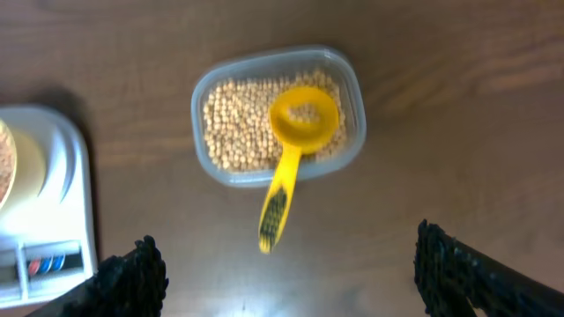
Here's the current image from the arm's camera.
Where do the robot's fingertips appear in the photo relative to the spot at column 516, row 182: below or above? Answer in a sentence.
The robot's fingertips appear below the spot at column 516, row 182 in the photo.
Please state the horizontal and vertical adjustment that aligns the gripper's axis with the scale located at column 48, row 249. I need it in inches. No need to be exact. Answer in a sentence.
Shift 10 inches left and 6 inches down.
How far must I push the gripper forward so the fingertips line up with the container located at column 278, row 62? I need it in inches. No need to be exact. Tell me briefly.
Looks like 9 inches.
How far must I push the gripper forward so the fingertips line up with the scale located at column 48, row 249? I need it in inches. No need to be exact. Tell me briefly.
Looks like 7 inches.
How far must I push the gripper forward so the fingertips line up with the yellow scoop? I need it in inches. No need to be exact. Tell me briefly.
Looks like 7 inches.
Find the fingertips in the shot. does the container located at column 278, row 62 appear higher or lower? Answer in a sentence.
In the shot, the container located at column 278, row 62 appears higher than the fingertips.
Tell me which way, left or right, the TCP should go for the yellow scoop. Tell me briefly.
Right.
